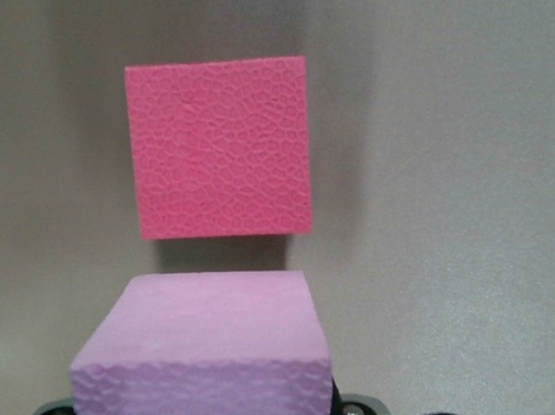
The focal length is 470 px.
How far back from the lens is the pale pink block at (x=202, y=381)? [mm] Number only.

109

